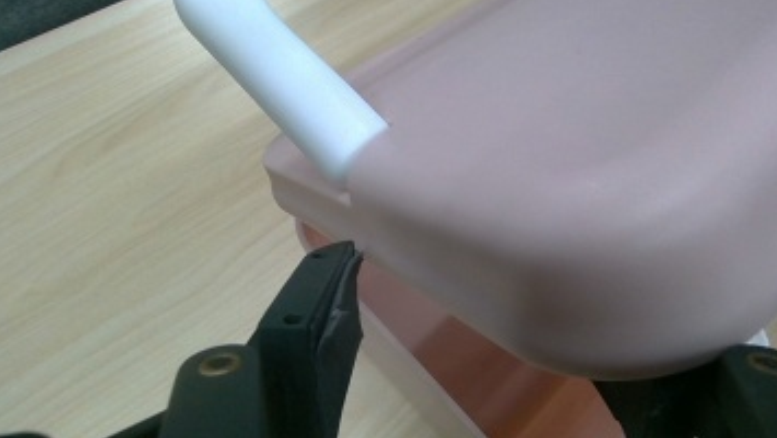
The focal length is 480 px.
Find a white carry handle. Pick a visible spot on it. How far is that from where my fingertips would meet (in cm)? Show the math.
Where the fingertips would meet: at (460, 279), depth ≈ 11.4 cm
White carry handle: at (325, 117), depth ≈ 11.1 cm
Ahead = object depth − fingertip depth = 11.1 − 11.4 = -0.3 cm
Right of the fingertips ≈ -3.2 cm
Down from the fingertips ≈ -3.8 cm
Straight-line distance = √(ahead² + right² + down²) = √((-0.3)² + (-3.2)² + (-3.8)²) = 5.0 cm
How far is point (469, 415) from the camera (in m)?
0.284
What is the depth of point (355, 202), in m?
0.106
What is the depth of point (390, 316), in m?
0.298
